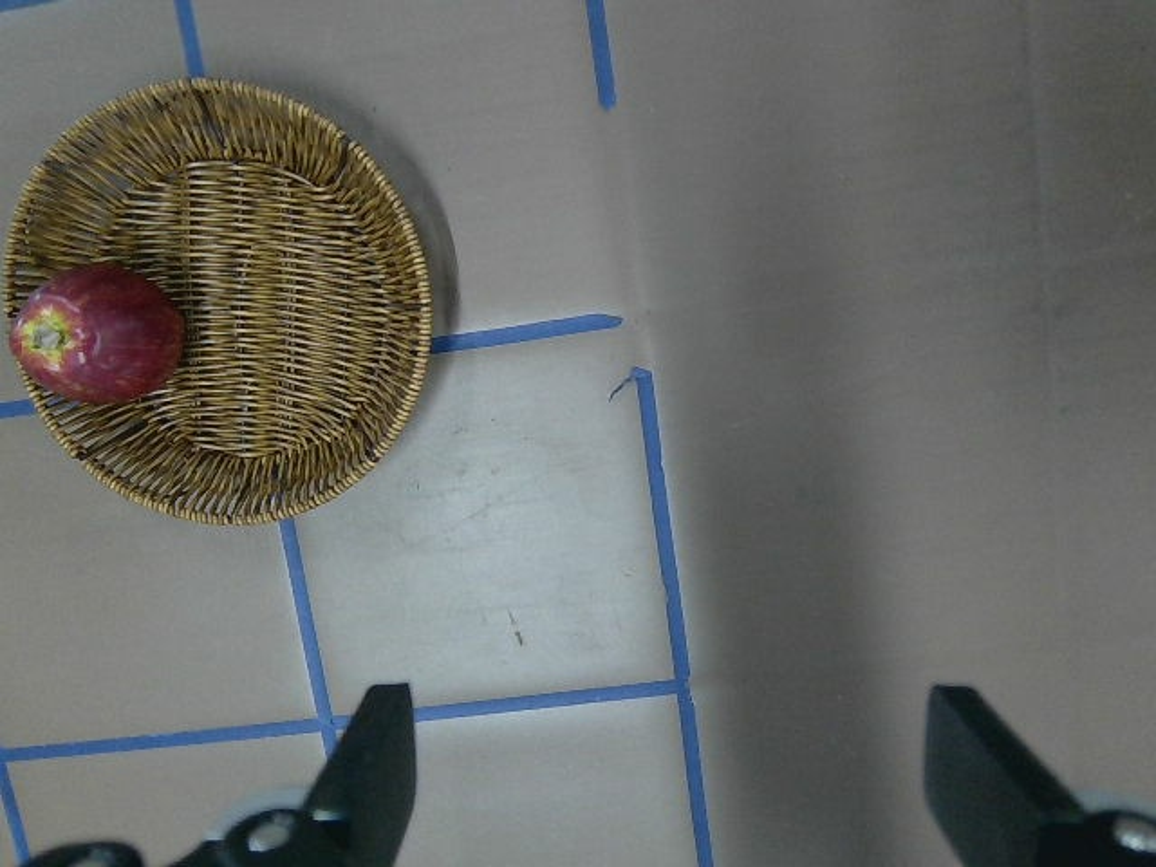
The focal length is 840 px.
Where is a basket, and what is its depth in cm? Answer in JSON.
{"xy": [273, 307], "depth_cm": 49.7}
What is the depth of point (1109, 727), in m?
0.52
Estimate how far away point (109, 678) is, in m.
0.54
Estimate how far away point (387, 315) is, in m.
0.49
